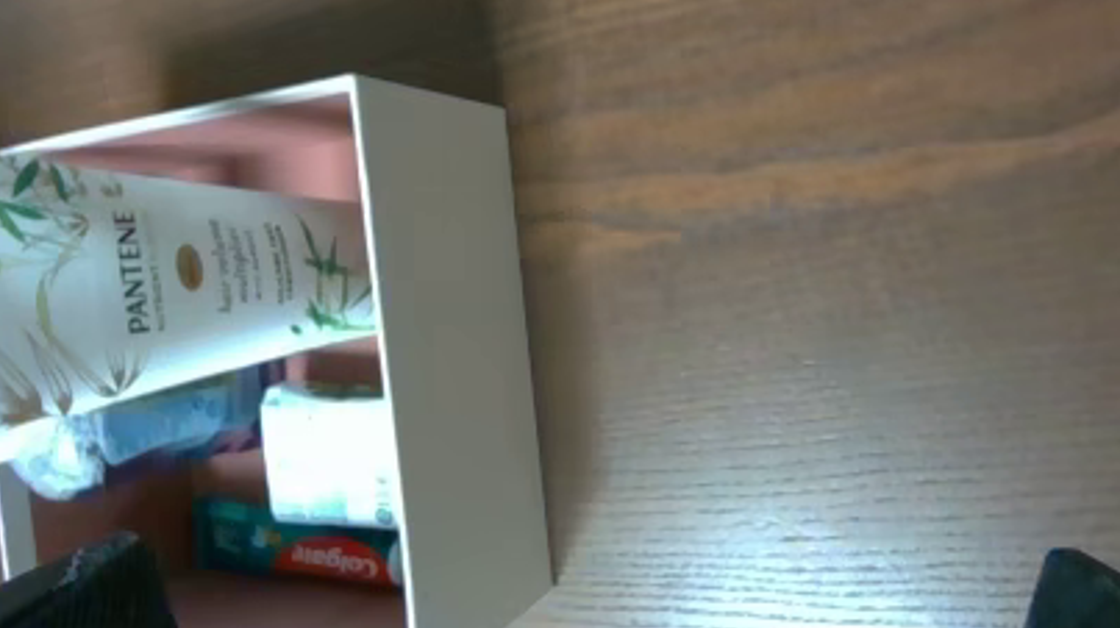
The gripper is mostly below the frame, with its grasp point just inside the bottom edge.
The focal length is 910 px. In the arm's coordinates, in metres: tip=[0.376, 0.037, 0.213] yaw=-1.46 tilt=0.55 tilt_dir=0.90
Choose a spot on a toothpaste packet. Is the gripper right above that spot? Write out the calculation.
Toothpaste packet: pixel (293, 543)
Where the gripper would land: (858, 359)
Error right in the image ≈ -0.230 m
Error up in the image ≈ -0.091 m
Image right, in the arm's axes = (cos(yaw), sin(yaw)) = (cos(-1.46), sin(-1.46)) = (0.111, -0.994)
Image up, in the arm's axes = (-sin(yaw), cos(yaw)) = (0.994, 0.111)
Move = error right * image right + error up * image up = -0.230 * (0.111, -0.994) + (-0.091) * (0.994, 0.111) = (-0.116, 0.219) m
Target = tip + move = (0.376, 0.037) + (-0.116, 0.219) = (0.260, 0.256) m
Distance to move = sqrt((-0.116)^2 + 0.219^2) = 0.248 m
Lined up (within 0.02 m)? 0.248 >= 0.02, so no
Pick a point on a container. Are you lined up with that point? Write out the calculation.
Container: pixel (459, 351)
Where the gripper would land: (858, 359)
Error right in the image ≈ -0.122 m
Error up in the image ≈ 0.003 m
Image right, in the arm's axes = (cos(yaw), sin(yaw)) = (cos(-1.46), sin(-1.46)) = (0.111, -0.994)
Image up, in the arm's axes = (-sin(yaw), cos(yaw)) = (0.994, 0.111)
Move = error right * image right + error up * image up = -0.122 * (0.111, -0.994) + 0.003 * (0.994, 0.111) = (-0.011, 0.122) m
Target = tip + move = (0.376, 0.037) + (-0.011, 0.122) = (0.365, 0.159) m
Distance to move = sqrt((-0.011)^2 + 0.122^2) = 0.122 m
Lined up (within 0.02 m)? 0.122 >= 0.02, so no
